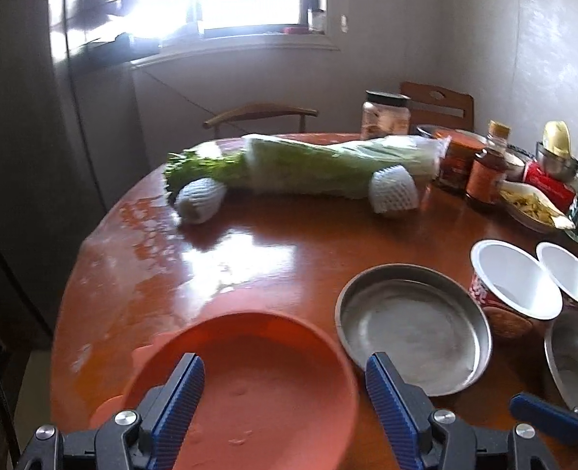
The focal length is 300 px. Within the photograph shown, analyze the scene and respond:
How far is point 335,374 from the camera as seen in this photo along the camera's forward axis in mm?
166

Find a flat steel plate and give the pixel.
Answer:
(412, 329)

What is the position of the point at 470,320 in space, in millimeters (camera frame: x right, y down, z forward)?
(169, 73, 230)

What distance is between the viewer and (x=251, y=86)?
122.3cm

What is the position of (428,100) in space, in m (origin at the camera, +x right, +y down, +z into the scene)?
(0.628, -0.639, 1.171)

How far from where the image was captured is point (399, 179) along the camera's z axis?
354 millimetres

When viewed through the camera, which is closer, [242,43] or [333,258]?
[333,258]

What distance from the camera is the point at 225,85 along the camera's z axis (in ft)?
3.916

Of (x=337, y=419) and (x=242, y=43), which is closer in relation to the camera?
(x=337, y=419)

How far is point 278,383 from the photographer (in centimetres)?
18.1

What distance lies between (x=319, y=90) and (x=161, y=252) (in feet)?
4.026

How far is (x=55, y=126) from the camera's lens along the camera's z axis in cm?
54.4

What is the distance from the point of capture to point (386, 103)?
0.531 meters

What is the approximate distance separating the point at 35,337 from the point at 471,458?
59.97 inches

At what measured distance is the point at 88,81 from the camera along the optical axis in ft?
2.113

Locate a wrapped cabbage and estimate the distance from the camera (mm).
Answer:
(339,164), 384 mm

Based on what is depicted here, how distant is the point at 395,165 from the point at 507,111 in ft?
3.593

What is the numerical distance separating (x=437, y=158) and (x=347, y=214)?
0.182 metres

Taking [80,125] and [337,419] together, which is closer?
[337,419]
